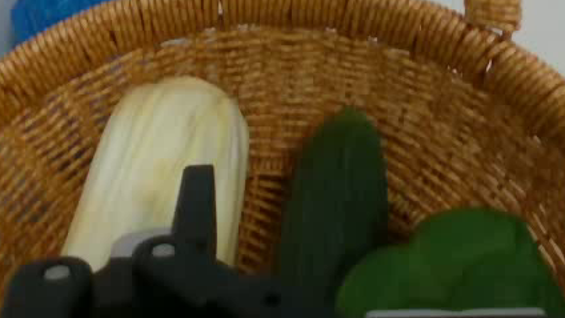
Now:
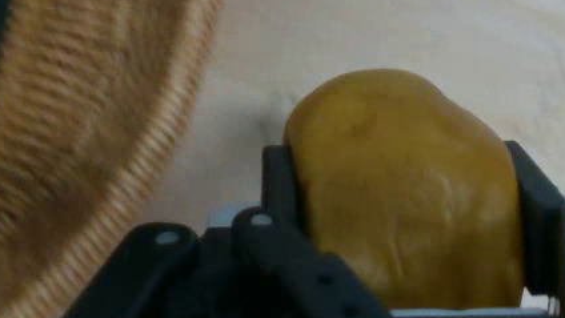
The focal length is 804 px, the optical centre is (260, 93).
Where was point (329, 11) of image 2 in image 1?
out of view
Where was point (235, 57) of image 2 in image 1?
out of view
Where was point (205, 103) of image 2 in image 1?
out of view
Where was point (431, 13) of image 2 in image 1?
out of view
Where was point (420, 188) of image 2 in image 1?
out of view
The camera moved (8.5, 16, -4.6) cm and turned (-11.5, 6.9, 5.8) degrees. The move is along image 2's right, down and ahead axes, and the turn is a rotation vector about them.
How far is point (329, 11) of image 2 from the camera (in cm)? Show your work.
In image 1: out of view, so can't triangulate
Estimated depth ≈ 31.9 cm
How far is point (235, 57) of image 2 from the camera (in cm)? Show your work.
In image 1: out of view, so can't triangulate
Estimated depth ≈ 31.9 cm
